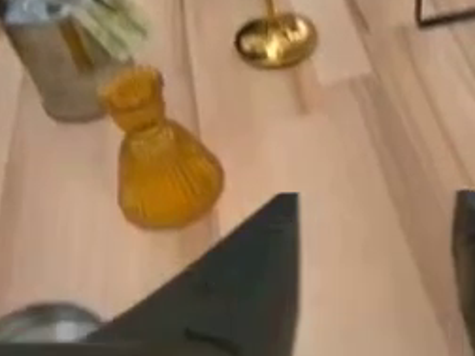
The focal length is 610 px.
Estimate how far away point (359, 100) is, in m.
0.445
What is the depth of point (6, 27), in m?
0.402
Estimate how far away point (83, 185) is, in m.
0.413
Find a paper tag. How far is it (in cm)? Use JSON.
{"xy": [112, 21], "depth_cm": 41.4}
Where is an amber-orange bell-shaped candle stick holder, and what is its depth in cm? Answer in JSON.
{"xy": [170, 172], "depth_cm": 37.4}
